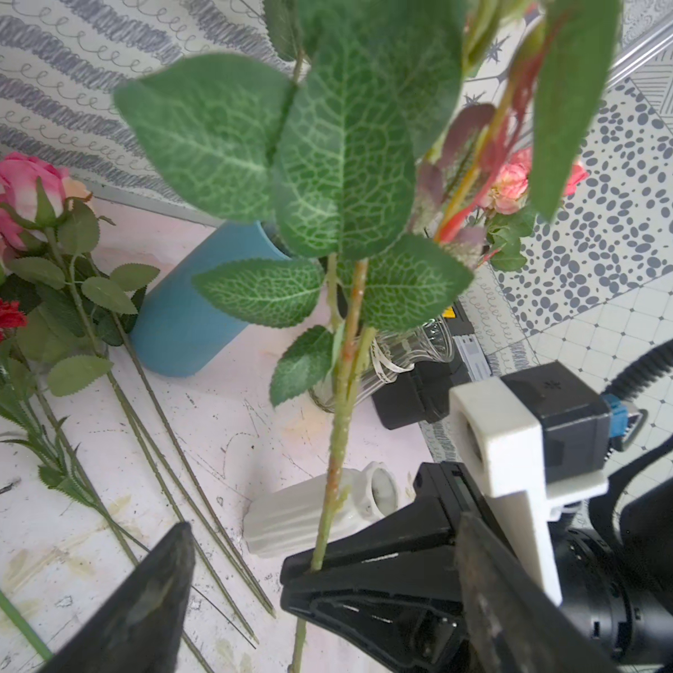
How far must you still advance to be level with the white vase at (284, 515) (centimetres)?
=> 19.8 cm
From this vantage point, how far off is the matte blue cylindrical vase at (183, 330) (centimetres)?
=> 36.9 cm
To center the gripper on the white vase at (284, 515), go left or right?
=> Left
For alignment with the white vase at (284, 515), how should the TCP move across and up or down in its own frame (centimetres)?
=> Left by 4.3 cm / down by 24.3 cm
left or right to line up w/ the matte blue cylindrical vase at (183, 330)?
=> Left
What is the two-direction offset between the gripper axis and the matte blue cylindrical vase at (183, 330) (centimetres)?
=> Left by 14.0 cm / down by 8.1 cm
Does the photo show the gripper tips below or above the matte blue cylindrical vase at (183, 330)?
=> Below
